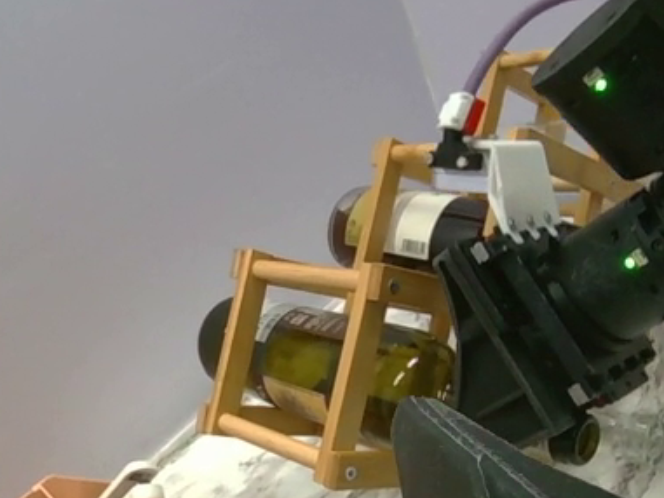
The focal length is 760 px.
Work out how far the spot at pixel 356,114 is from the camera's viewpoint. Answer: 90.4 centimetres
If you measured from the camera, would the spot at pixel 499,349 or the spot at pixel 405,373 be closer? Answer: The spot at pixel 499,349
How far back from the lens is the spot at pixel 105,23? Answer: 67.7 centimetres
